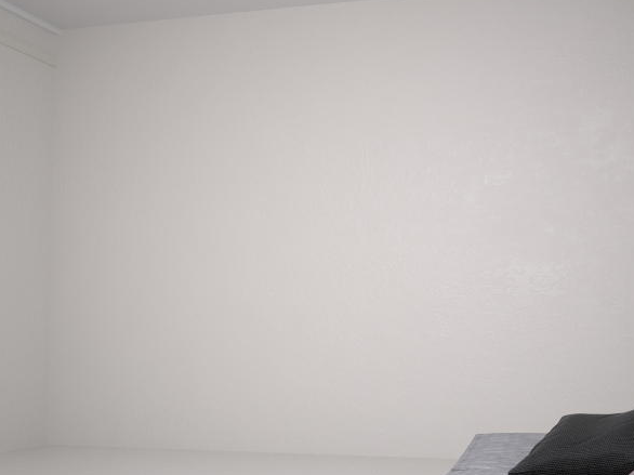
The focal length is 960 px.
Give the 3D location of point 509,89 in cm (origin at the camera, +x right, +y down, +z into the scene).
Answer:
(130, -101, 647)

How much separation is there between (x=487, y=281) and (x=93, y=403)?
3125mm

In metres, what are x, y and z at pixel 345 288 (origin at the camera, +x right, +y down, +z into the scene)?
(0.20, 0.36, 6.73)

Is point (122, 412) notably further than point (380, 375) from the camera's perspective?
Yes

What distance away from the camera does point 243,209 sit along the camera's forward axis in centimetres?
706

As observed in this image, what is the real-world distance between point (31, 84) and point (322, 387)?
317 centimetres

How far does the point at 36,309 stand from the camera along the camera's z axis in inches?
290

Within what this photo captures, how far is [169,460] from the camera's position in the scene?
6422 mm

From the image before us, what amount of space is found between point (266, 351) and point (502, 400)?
173cm

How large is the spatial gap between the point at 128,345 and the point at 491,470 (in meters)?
5.10

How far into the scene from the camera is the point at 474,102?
6.55 metres

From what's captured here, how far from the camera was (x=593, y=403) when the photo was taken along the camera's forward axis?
608 centimetres

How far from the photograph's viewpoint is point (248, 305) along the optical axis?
6.97 m

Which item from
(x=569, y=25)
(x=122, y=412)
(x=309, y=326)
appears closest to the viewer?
(x=569, y=25)

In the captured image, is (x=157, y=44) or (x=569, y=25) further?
(x=157, y=44)

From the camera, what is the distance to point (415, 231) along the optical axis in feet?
21.7

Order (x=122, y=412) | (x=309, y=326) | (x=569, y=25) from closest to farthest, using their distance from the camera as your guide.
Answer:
(x=569, y=25)
(x=309, y=326)
(x=122, y=412)

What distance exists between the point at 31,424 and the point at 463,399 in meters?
3.25

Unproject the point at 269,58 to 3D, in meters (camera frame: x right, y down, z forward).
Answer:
(-0.34, -1.30, 7.10)

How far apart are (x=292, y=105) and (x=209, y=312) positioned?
5.32 ft

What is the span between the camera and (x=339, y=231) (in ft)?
22.3

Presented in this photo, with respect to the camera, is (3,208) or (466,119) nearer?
(466,119)

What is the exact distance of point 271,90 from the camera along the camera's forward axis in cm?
708
